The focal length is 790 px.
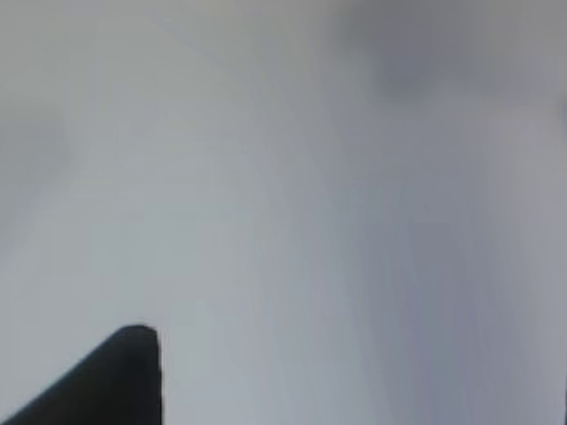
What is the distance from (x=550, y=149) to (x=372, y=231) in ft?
0.293

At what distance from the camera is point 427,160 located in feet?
1.138

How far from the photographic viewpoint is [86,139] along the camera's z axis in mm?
345

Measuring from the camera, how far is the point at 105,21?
348mm

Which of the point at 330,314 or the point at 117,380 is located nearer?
the point at 117,380

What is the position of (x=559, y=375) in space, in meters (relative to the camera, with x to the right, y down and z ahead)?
(0.120, 0.071, 0.342)

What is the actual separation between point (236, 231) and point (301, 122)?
5.5 centimetres

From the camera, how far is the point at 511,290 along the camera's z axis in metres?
0.344

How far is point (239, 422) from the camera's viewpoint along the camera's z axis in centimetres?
33.8

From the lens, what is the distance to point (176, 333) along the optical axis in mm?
340

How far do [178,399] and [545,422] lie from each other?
15.6cm

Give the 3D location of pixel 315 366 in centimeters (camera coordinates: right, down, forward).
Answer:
(1.4, 6.5, 34.0)

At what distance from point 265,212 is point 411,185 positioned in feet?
0.213

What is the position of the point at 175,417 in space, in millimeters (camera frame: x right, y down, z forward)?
(-44, 84, 338)

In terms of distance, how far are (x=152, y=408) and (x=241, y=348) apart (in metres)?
0.226

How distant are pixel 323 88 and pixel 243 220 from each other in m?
0.068

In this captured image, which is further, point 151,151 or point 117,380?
point 151,151

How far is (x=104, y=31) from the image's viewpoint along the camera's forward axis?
348mm

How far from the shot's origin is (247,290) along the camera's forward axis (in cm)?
34.2

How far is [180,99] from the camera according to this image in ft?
1.137
